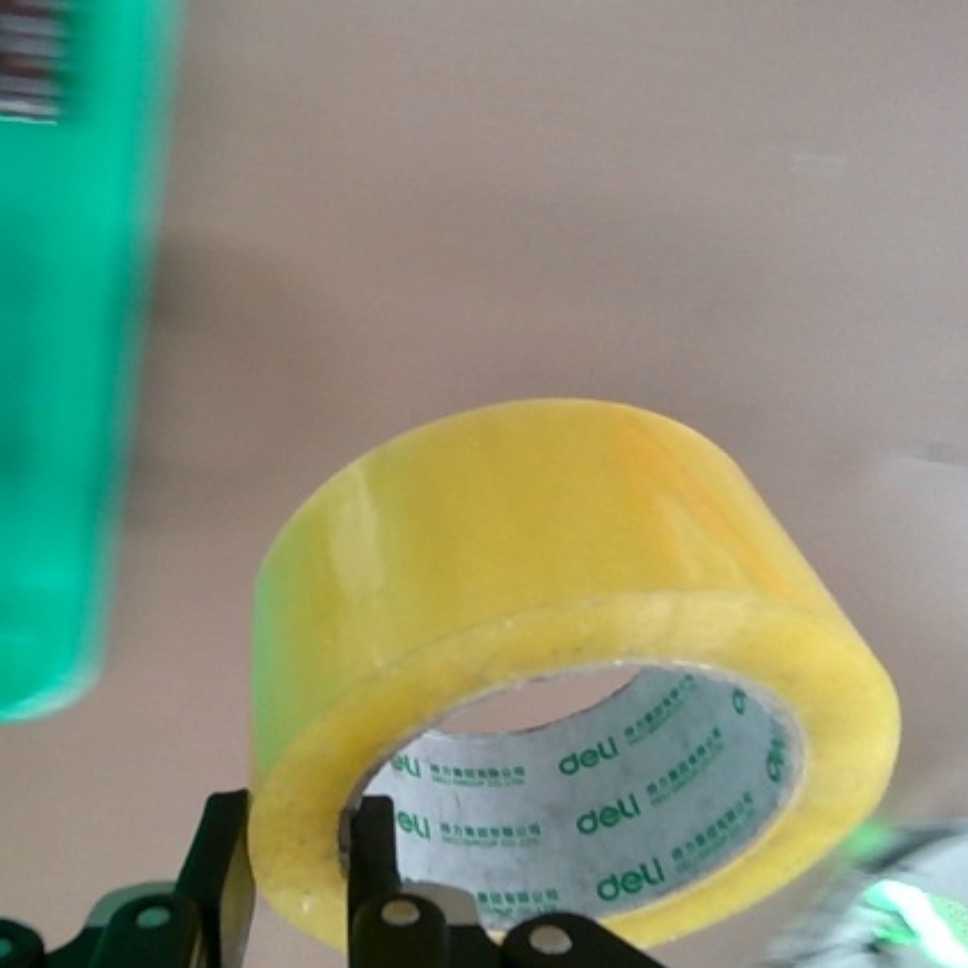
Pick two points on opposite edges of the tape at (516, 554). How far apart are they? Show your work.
True size: about 9.7 cm
Opposite edges: (256, 675), (885, 670)
Size in the image = sqrt((885 - 256)^2 + (675 - 670)^2) = 629 px
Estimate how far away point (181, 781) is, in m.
0.497
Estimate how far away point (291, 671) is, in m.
0.137
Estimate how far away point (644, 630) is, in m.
0.121
